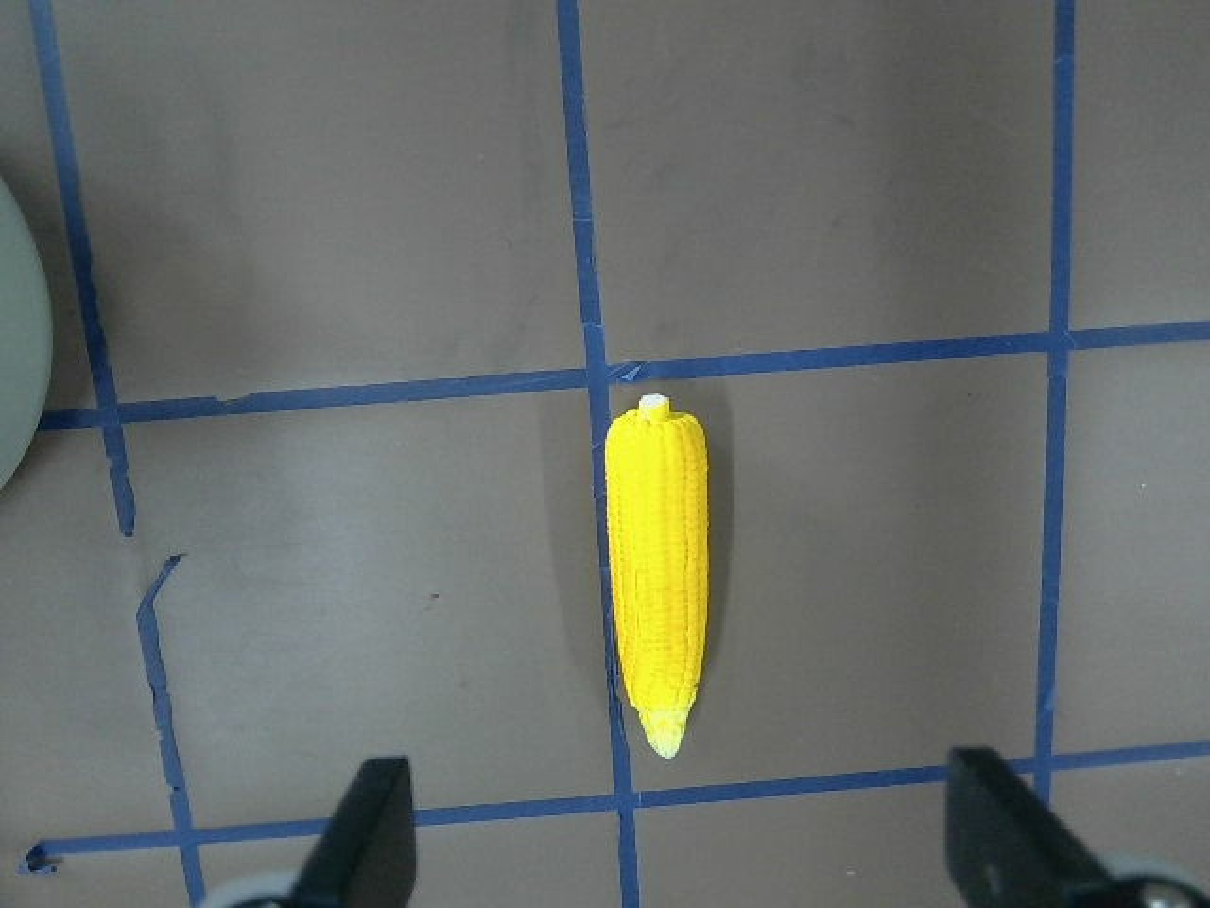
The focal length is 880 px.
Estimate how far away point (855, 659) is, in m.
0.478
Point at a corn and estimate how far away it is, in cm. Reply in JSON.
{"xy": [653, 443], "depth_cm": 40.3}
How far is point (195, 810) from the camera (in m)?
0.482
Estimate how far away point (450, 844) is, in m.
0.491
